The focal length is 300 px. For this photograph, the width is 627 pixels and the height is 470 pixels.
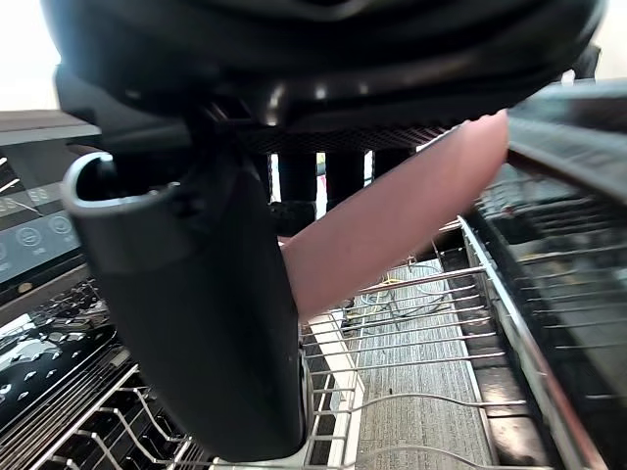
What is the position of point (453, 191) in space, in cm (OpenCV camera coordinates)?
(5.1, -1.8, 11.2)

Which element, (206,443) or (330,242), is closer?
(206,443)

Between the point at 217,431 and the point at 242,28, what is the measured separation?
8.7 cm

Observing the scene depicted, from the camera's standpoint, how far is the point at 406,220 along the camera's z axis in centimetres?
10.8

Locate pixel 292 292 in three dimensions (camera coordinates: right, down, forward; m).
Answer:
(-0.008, 0.017, 0.093)

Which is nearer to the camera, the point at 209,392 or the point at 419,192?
the point at 209,392

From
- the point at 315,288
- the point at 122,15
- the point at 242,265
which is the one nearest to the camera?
the point at 122,15

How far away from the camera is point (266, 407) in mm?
76

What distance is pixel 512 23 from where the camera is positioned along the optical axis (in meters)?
0.042

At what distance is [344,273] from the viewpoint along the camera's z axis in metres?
0.104

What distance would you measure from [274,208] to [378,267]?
0.143 ft

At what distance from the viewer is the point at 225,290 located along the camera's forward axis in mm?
61

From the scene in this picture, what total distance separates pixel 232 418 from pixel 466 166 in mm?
114

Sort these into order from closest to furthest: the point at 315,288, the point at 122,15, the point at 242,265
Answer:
the point at 122,15 < the point at 242,265 < the point at 315,288

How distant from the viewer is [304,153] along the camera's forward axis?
0.284 ft

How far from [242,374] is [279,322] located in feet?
0.048

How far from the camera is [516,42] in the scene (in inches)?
1.73

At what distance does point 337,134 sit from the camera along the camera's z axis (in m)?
0.079

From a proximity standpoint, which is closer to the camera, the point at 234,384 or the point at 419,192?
the point at 234,384

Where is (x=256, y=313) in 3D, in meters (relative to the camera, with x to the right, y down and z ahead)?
(-0.015, 0.017, 0.068)

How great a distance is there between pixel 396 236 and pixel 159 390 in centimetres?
8.4

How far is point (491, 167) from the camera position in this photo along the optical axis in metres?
0.114

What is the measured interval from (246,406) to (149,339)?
0.099 ft
